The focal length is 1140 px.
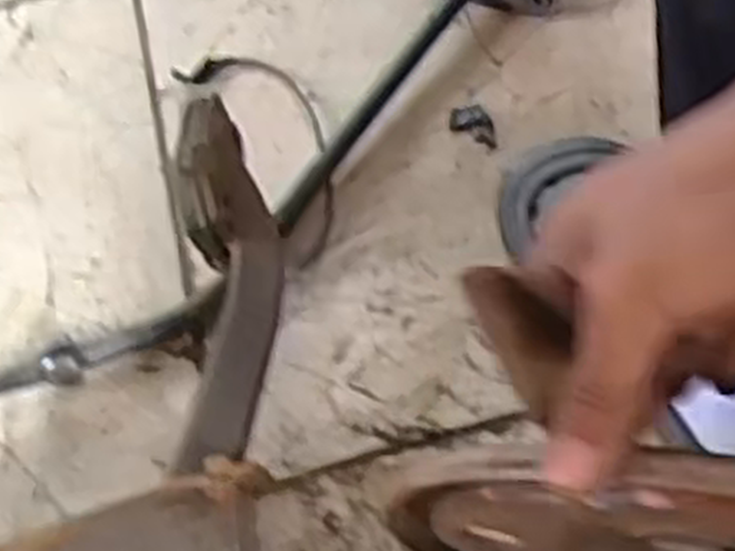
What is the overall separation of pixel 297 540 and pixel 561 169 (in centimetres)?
26.0

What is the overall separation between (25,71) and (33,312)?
0.18 metres

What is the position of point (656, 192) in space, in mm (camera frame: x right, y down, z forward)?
(83, -24, 324)

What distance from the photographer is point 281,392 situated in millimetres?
668

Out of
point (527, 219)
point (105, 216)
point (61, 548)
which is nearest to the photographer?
point (61, 548)

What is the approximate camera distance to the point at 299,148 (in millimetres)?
743

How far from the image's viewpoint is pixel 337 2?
0.78 meters

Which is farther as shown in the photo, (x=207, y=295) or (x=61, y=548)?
(x=207, y=295)

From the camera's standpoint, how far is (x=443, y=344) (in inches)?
26.53

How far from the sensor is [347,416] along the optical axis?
662 millimetres

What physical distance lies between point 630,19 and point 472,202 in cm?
16.9

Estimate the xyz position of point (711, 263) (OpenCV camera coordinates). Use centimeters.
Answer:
(9.6, -0.3, 31.7)

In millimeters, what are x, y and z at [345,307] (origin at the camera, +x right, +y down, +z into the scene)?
(-13, 19, 692)

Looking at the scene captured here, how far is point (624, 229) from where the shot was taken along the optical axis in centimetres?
32.9

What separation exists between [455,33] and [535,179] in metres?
0.15

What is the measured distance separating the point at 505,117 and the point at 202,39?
8.62 inches

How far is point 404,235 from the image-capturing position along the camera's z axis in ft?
2.32

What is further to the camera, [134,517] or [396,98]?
[396,98]

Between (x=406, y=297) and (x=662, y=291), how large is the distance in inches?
14.74

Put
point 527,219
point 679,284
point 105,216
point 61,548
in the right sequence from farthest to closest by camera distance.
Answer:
point 105,216 → point 527,219 → point 61,548 → point 679,284

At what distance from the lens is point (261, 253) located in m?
0.64

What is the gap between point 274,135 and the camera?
0.74 meters
